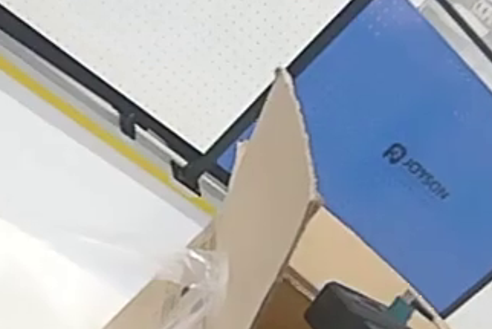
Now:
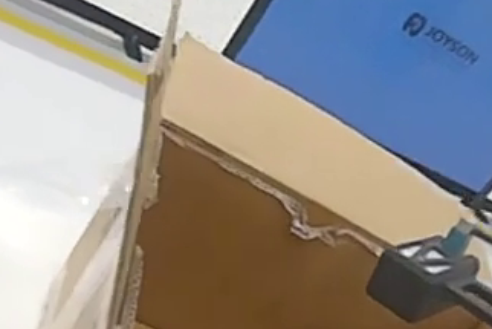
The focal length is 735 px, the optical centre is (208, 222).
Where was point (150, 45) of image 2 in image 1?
[145, 124]
